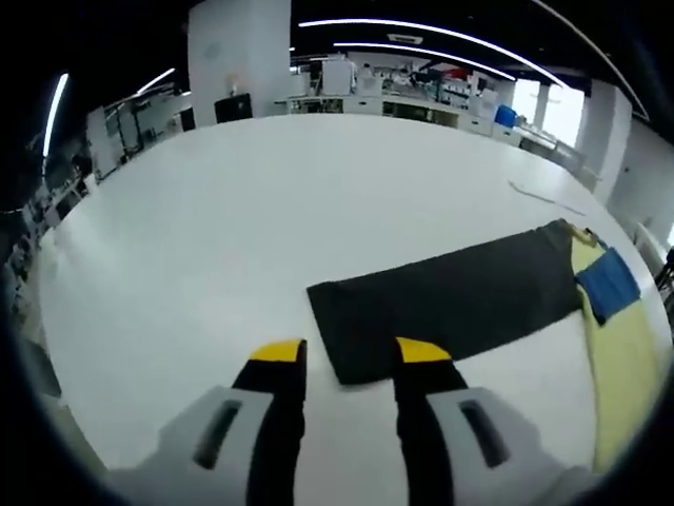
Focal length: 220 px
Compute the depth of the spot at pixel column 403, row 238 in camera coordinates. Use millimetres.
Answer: 237 mm.
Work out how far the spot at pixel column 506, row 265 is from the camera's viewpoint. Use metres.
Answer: 0.208 m.
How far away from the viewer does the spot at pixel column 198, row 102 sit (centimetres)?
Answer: 146.8 cm.
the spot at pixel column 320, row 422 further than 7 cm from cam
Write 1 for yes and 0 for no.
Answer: 1
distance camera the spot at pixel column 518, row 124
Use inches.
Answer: 121.8 in.
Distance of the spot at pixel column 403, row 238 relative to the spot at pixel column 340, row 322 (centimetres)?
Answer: 11.9 cm.
